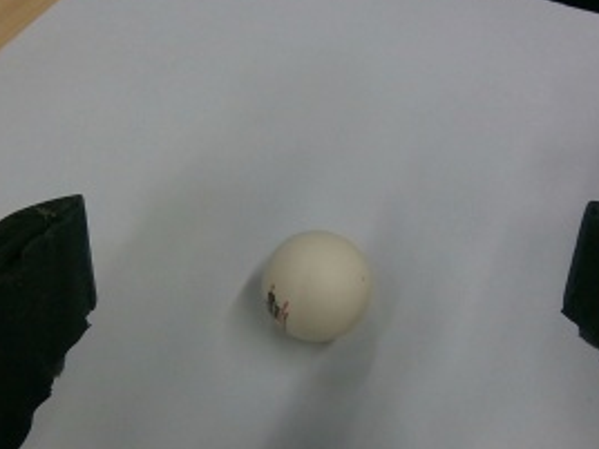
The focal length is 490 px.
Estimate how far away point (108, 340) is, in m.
0.189
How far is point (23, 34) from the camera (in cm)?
28.8
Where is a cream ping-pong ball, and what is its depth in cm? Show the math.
Location: (318, 287)
Endpoints: (276, 325), (355, 246)
Size in the image = √((355 - 276)² + (325 - 246)²) = 112 px
Real size ≈ 3.9 cm
Distance from the camera = focal length × real size / size in the image = 490 × 3.9 / 112 = 17.1 cm
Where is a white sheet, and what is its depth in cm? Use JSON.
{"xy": [392, 88], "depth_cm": 25.6}
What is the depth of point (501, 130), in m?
0.239
